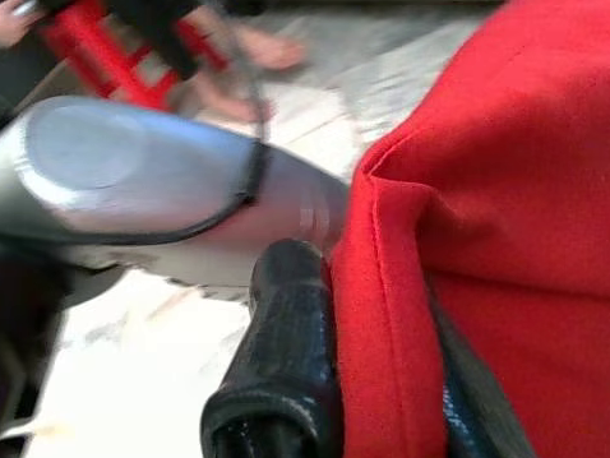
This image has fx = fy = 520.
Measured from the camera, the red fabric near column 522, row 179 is 99mm away.
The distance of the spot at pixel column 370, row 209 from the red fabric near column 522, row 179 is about 44mm.
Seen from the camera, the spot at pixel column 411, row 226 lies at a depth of 72mm.
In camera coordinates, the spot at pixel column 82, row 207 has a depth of 219mm.
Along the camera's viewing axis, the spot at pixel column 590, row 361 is 102mm out.
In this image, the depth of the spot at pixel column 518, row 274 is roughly 100mm.
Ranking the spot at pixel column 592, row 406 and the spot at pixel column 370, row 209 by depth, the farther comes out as the spot at pixel column 592, row 406.
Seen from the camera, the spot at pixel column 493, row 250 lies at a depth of 96mm.
